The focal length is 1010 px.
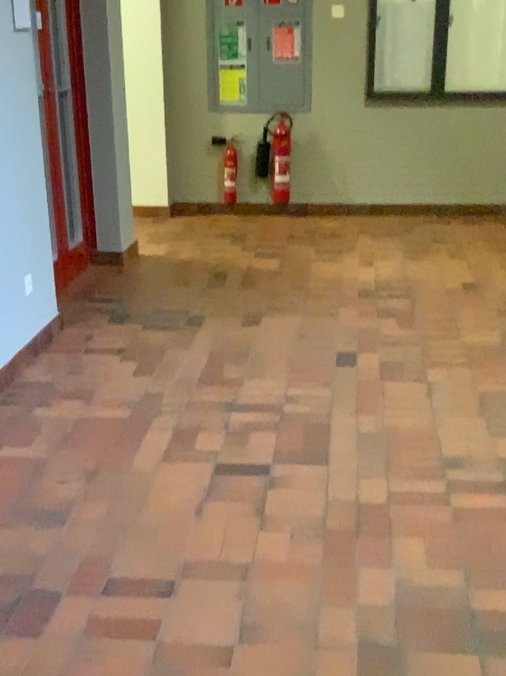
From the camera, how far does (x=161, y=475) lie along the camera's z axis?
3.49m

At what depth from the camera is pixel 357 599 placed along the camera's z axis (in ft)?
8.85

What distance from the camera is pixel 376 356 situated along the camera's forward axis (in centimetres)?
475

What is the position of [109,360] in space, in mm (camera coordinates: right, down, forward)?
(-666, 108, 4710)

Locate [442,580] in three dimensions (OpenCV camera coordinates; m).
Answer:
(0.53, 0.68, 2.79)

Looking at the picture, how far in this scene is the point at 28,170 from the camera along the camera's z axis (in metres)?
4.71

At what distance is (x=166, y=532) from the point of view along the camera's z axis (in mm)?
3086

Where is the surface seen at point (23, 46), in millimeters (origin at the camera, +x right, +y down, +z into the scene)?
(-1006, -1272, 4603)

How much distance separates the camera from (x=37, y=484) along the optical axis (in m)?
3.42

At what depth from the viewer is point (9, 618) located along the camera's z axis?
2.63 meters

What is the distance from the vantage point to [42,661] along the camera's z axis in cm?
244

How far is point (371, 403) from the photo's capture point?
415 centimetres
